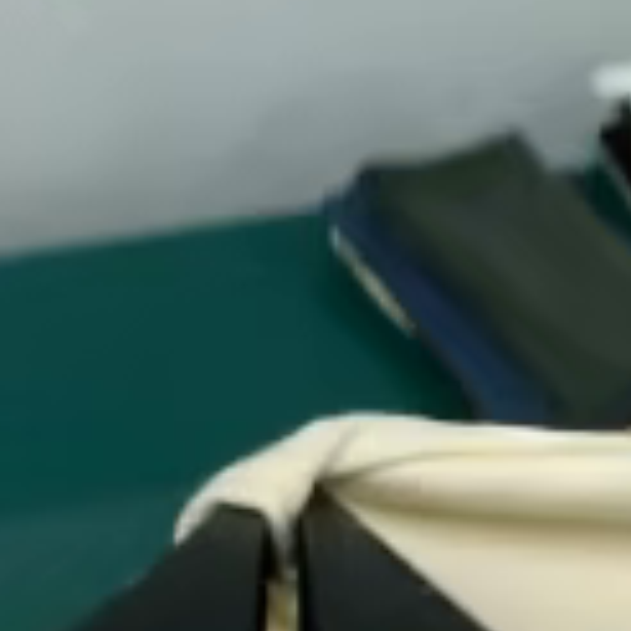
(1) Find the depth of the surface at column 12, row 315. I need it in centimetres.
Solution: 103.5 cm
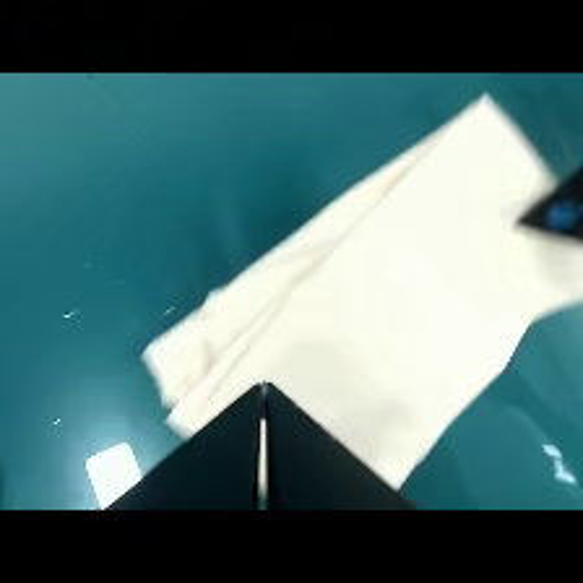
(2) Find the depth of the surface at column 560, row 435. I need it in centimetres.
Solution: 49.2 cm
